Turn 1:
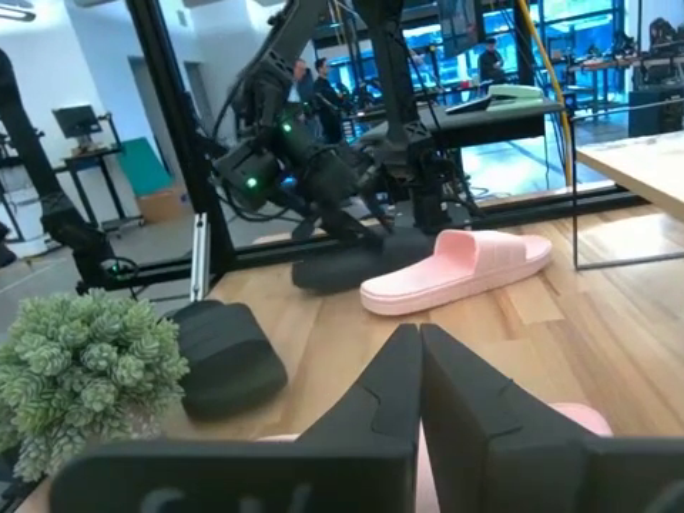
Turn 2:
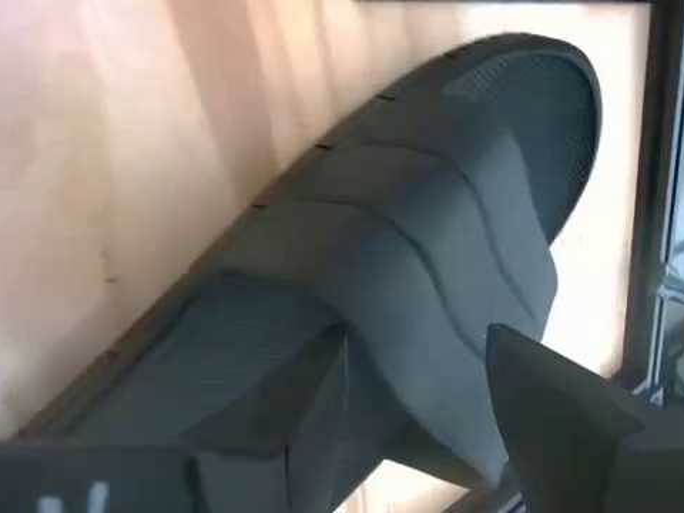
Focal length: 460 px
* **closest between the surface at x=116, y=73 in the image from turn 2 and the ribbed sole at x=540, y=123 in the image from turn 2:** The surface at x=116, y=73 in the image from turn 2
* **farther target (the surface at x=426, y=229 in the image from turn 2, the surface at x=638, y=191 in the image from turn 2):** The surface at x=638, y=191 in the image from turn 2
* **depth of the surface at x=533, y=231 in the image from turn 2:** 154 millimeters
